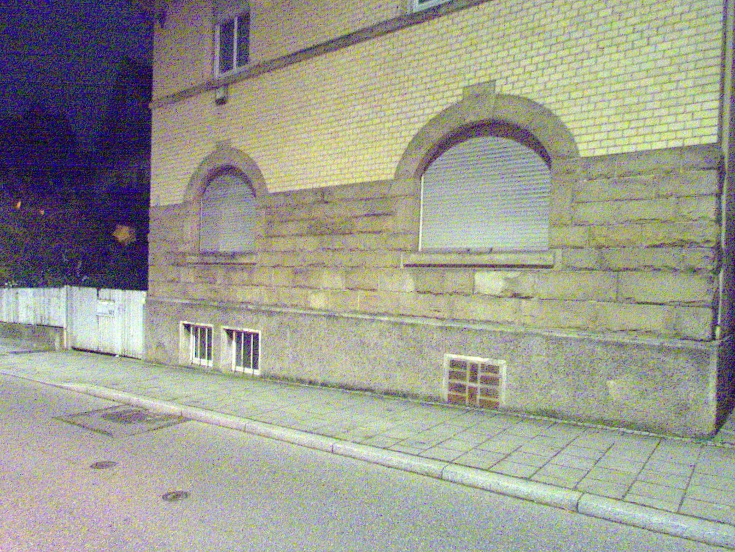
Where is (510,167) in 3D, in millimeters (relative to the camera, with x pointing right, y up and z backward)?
(1651, 1226, -6636)

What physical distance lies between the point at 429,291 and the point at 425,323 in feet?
1.29

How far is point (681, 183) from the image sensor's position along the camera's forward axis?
548 cm

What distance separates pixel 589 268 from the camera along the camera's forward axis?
5889mm

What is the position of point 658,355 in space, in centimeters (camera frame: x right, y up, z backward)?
(273, -74, -551)

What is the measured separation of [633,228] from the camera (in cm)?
566

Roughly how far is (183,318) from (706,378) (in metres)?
7.83

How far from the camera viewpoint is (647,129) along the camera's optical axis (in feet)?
18.6

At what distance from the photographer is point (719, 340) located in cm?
529

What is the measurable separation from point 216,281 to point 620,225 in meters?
6.29

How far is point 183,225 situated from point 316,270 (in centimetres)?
339

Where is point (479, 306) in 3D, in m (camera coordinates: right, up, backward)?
(1.29, -0.35, -6.56)

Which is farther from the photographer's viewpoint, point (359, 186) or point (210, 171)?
point (210, 171)

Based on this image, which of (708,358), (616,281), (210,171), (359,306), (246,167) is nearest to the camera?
(708,358)

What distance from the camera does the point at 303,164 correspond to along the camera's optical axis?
26.9 feet

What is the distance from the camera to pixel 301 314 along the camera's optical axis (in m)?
8.09

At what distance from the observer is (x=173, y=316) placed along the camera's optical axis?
9.96 meters

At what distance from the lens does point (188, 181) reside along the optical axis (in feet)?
32.2

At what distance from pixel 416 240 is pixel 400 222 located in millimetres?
318

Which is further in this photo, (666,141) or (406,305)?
(406,305)

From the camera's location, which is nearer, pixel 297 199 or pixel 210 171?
pixel 297 199

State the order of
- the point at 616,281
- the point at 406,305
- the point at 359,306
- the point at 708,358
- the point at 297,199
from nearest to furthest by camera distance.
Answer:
1. the point at 708,358
2. the point at 616,281
3. the point at 406,305
4. the point at 359,306
5. the point at 297,199

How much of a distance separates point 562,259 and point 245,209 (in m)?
5.32
